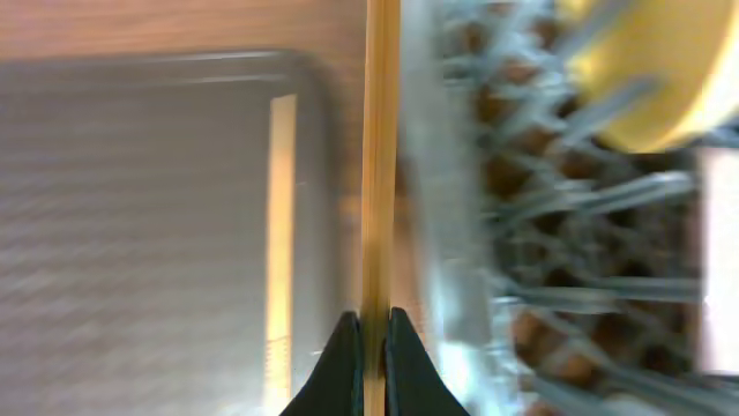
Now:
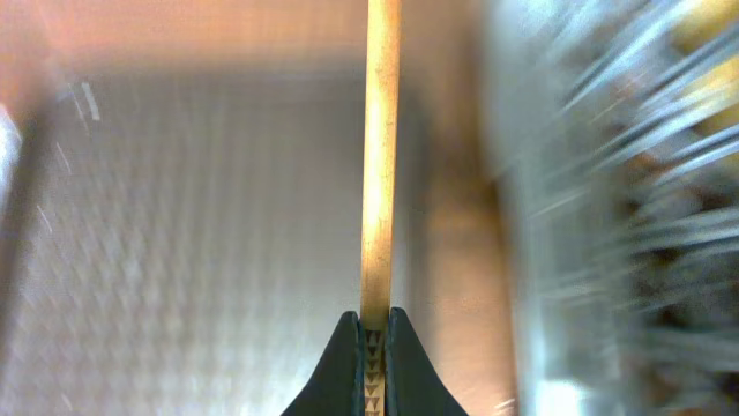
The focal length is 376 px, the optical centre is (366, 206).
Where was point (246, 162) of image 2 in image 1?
[157, 161]
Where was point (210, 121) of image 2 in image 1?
[115, 121]
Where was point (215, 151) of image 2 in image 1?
[122, 152]
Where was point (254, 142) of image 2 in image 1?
[164, 140]
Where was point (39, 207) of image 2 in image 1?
out of view
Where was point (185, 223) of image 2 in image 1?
[94, 228]
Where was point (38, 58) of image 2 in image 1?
out of view
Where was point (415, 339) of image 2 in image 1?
on the gripper
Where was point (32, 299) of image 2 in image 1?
out of view
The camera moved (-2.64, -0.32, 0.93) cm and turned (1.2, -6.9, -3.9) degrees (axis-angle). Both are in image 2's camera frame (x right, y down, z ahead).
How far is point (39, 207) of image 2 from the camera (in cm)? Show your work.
Same point in image 1: out of view, so can't triangulate
Estimated depth ≈ 27.5 cm
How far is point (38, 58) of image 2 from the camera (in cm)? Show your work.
Same point in image 1: out of view, so can't triangulate
Estimated depth ≈ 30.5 cm
